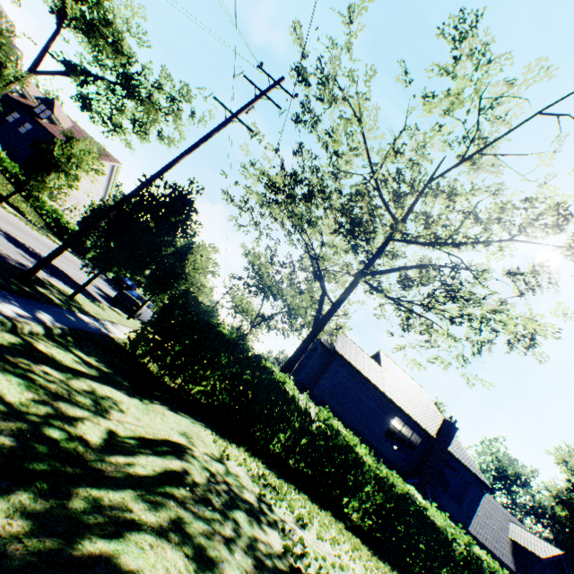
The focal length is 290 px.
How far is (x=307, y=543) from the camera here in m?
5.57

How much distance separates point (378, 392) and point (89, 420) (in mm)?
20848

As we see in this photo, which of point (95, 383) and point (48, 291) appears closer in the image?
point (95, 383)

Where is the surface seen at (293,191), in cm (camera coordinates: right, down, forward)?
(32, -450, 1352)

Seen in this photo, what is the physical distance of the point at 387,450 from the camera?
21078 millimetres

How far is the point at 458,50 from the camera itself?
873cm

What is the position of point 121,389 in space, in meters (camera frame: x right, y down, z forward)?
(-4.07, 2.53, 7.06)

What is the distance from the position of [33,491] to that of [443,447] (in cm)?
2542

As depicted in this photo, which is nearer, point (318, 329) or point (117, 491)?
point (117, 491)

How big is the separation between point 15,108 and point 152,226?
138ft

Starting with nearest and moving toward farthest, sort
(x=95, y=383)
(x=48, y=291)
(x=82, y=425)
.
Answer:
(x=82, y=425) → (x=95, y=383) → (x=48, y=291)

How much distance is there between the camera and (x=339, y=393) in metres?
21.3

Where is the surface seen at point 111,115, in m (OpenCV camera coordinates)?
(-13.82, -13.54, 22.62)

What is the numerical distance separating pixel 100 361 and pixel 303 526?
6510 mm

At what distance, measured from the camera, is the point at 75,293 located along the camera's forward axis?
10992 millimetres

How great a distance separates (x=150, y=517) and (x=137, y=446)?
6.38 ft

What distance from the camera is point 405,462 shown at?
2117 cm

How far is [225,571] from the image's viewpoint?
3176mm

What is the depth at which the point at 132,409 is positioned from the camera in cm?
643

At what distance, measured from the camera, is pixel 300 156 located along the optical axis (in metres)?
11.9

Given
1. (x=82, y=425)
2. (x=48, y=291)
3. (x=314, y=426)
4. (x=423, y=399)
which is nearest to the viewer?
(x=82, y=425)

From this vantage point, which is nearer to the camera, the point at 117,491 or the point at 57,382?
the point at 117,491

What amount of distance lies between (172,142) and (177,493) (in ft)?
89.6
